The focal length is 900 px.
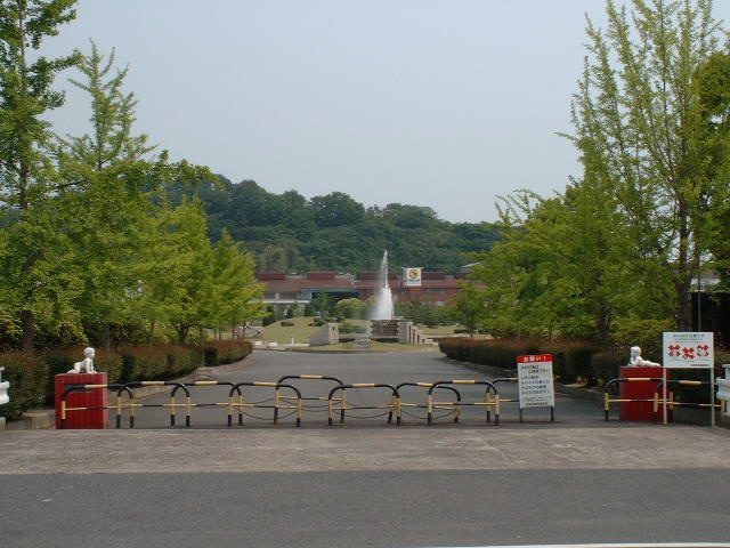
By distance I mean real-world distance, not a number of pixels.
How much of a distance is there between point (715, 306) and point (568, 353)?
5.95 metres

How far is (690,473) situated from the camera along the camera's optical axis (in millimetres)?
9898

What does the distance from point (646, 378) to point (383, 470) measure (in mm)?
7142

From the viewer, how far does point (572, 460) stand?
35.4ft

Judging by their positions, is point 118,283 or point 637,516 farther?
point 118,283

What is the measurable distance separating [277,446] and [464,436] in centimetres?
283

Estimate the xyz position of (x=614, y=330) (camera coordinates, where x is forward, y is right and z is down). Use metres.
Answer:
(26.72, 7.41, 1.68)

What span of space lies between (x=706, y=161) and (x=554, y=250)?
6.09 metres

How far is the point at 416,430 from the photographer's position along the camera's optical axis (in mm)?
14148

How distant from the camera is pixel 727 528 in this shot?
726 centimetres

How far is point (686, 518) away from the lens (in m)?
7.59

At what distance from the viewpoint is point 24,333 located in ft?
58.6

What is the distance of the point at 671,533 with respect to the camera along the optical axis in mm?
7062

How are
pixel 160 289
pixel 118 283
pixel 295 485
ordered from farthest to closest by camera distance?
1. pixel 160 289
2. pixel 118 283
3. pixel 295 485

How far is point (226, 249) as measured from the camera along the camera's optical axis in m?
37.7

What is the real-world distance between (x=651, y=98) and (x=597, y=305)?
23.7 ft

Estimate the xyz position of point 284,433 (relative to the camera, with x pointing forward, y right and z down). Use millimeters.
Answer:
(13789, -1234, 2441)

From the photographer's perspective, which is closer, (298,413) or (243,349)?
(298,413)

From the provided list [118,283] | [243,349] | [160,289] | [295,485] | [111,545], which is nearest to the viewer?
[111,545]

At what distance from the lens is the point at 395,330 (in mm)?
70500

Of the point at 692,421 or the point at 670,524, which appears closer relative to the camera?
the point at 670,524

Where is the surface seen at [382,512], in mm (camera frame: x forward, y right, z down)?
(7914, 156, 2094)

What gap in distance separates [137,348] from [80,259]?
26.7 feet
